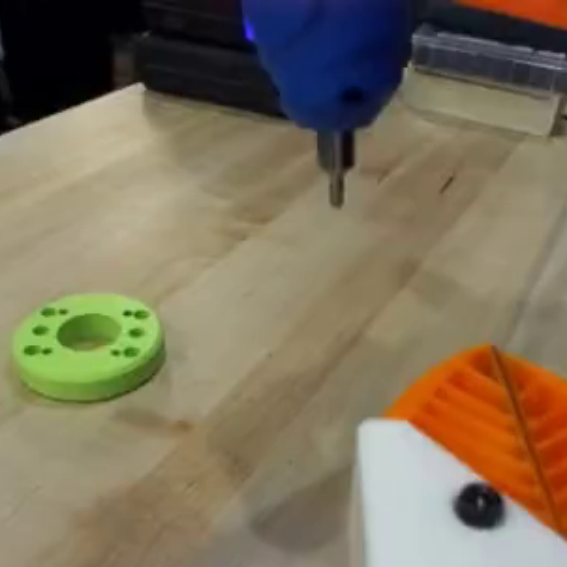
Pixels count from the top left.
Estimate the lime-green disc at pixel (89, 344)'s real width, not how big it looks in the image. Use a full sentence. The lime-green disc at pixel (89, 344) is approximately 88 millimeters in width.
